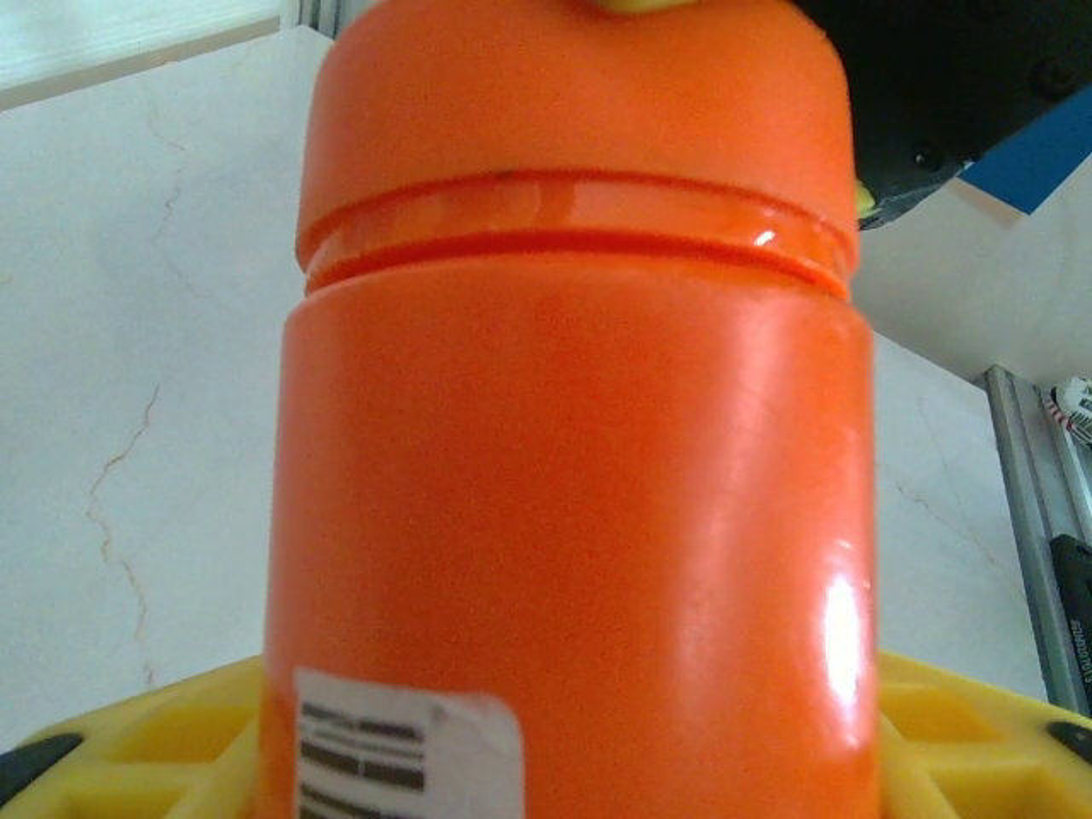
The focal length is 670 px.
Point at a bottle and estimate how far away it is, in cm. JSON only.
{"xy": [572, 461], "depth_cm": 5.0}
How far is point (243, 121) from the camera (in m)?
0.480
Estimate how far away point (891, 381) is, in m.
0.545
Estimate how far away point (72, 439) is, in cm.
28.4
